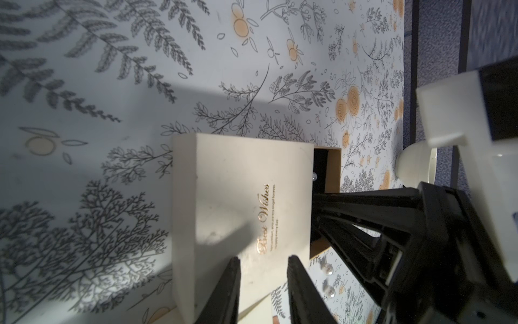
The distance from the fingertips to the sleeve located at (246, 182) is 1.6 inches.
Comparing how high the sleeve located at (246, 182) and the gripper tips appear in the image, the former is higher.
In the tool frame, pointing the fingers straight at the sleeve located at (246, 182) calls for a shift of 0.3 inches to the left and 1.4 inches up.
